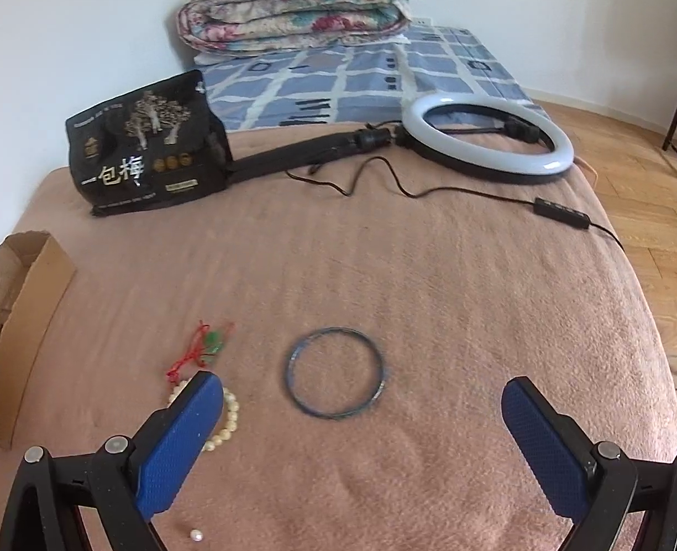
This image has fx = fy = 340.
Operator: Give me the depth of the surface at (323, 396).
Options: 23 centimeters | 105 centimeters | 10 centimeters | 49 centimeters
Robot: 23 centimeters
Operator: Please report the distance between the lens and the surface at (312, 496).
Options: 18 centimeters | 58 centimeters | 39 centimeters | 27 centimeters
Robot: 18 centimeters
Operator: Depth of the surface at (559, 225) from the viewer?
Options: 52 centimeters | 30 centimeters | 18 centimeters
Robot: 30 centimeters
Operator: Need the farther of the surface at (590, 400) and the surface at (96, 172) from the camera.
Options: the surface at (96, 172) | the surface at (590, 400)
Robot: the surface at (96, 172)
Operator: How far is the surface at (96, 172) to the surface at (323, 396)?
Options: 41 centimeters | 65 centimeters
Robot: 41 centimeters
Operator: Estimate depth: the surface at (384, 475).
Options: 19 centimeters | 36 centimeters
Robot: 19 centimeters
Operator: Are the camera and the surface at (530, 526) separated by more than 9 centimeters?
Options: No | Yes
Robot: Yes
